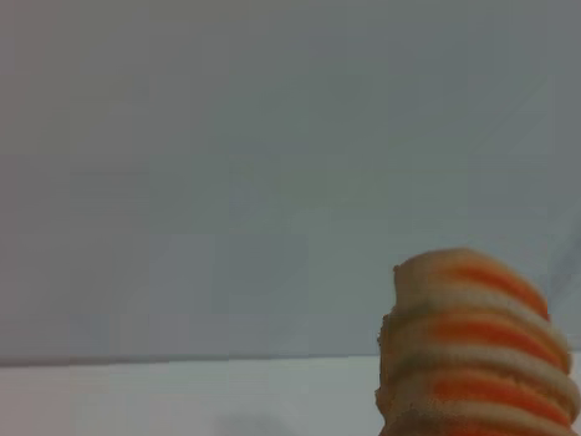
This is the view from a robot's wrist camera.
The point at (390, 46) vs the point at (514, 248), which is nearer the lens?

point at (390, 46)

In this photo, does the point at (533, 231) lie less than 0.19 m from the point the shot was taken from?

no

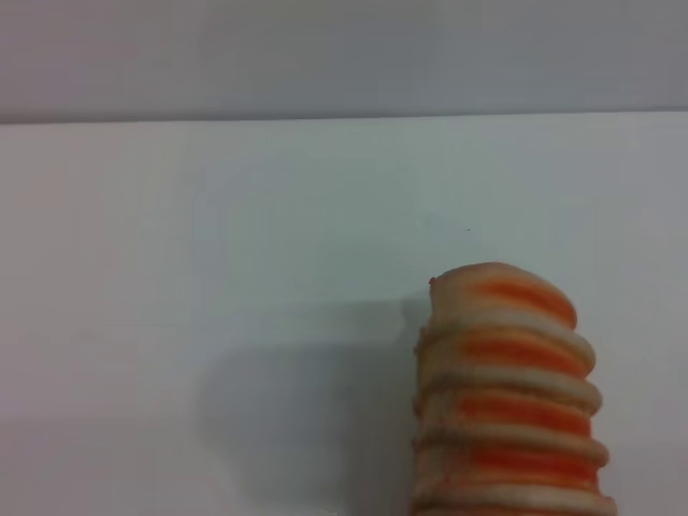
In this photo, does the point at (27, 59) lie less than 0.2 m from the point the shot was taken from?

no

